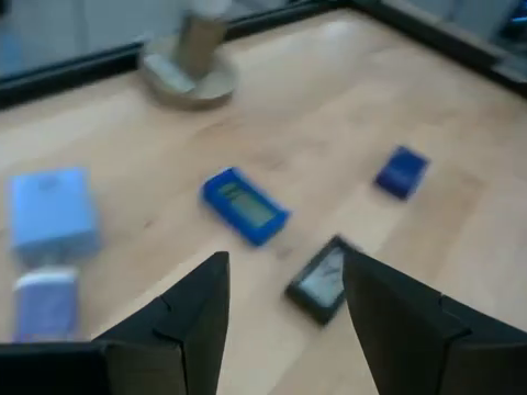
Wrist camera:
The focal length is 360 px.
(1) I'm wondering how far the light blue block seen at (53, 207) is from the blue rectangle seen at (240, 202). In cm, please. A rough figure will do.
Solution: 13 centimeters
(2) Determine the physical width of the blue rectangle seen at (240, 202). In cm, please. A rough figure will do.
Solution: 4 centimeters
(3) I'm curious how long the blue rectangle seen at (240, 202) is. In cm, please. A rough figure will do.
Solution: 7 centimeters
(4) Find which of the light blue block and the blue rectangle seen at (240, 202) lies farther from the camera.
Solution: the blue rectangle
